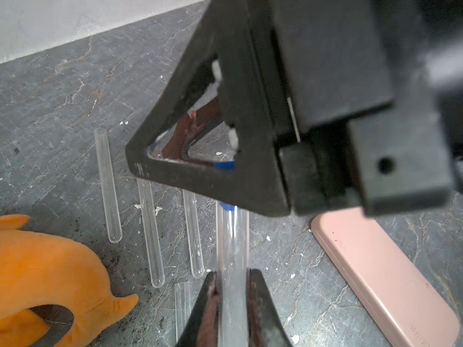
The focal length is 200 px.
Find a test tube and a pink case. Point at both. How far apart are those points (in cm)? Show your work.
Test tube: pixel (102, 143), depth ≈ 28.2 cm
Pink case: pixel (412, 315), depth ≈ 20.7 cm
Gap across the image ≈ 41.0 cm
Depth gap = 28.2 − 20.7 = 7.5 cm
Total distance = √(gap across the image² + depth gap²) = √(41.0² + 7.5²) = 41.7 cm
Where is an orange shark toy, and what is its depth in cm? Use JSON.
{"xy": [14, 270], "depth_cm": 16.1}
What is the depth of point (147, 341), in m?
0.196
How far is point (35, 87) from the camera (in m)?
0.311
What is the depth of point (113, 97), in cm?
32.2
